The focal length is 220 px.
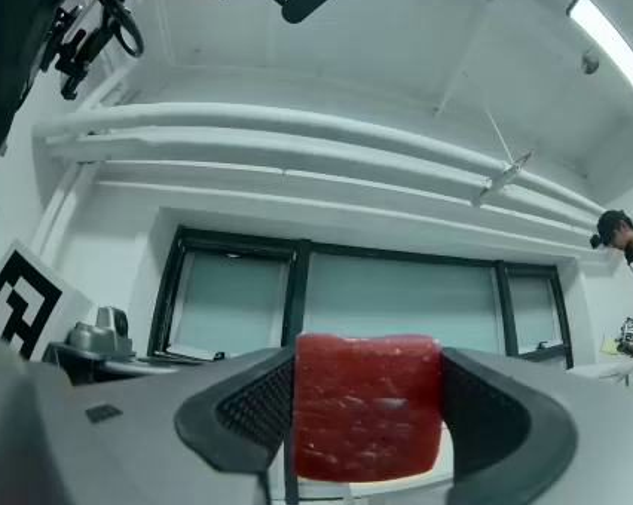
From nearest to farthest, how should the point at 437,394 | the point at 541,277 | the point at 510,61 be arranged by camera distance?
the point at 437,394 → the point at 510,61 → the point at 541,277

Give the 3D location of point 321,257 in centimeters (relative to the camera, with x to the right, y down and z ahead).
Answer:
(3.5, 3.7, 157.6)

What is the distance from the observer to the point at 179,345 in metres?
1.36

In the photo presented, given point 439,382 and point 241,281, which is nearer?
point 439,382

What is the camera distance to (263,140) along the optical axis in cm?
104.7

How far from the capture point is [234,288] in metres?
1.49

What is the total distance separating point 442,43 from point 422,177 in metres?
1.33

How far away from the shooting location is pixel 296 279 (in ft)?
4.62

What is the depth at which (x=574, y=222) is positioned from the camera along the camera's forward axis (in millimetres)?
1118

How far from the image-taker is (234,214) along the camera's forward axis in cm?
130.6

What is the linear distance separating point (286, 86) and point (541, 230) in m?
2.56

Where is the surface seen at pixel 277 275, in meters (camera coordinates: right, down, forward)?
(-0.265, 0.154, 1.527)

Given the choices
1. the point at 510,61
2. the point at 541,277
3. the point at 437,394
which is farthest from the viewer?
the point at 541,277

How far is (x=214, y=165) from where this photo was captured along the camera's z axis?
1.25 m

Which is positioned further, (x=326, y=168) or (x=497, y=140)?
(x=497, y=140)

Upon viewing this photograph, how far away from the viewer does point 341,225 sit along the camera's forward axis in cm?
129.9

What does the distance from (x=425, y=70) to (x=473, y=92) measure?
54.6 cm

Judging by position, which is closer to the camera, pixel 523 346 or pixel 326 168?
pixel 326 168

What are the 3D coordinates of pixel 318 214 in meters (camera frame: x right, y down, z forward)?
(0.010, -0.222, 1.317)

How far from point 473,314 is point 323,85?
91.13 inches

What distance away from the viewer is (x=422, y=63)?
137.3 centimetres

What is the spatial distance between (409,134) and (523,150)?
2003mm

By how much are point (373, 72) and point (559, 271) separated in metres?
2.68
